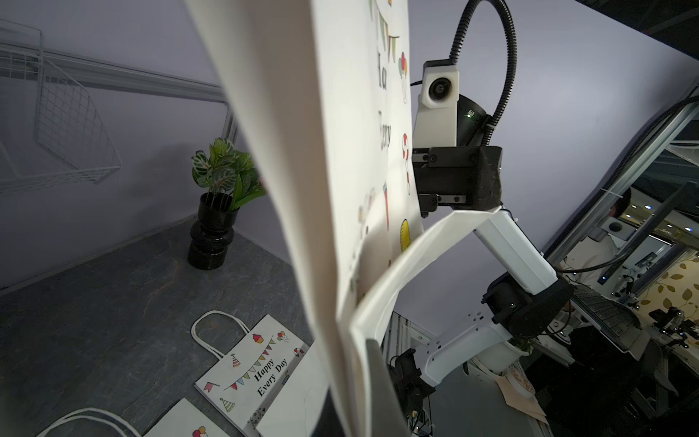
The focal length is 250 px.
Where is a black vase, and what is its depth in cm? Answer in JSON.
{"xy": [212, 229], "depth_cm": 62.3}
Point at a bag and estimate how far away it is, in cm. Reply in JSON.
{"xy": [244, 381], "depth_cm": 48.5}
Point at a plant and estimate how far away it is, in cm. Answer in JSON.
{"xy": [224, 172], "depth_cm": 60.2}
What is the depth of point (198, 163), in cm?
56.1
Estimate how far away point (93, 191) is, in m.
0.508
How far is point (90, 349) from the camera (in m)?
0.423
